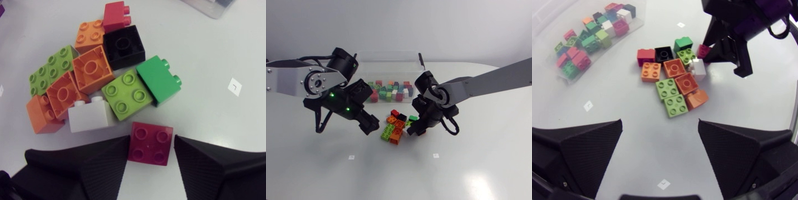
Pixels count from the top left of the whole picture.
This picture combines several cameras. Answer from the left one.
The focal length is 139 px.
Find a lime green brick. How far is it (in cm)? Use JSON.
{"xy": [124, 93], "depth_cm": 10.6}
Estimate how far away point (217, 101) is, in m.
0.128
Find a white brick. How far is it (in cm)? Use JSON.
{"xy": [90, 115], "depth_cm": 9.1}
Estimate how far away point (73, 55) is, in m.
0.113
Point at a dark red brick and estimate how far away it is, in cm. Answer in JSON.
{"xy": [150, 144], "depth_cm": 12.0}
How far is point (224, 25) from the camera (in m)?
0.143
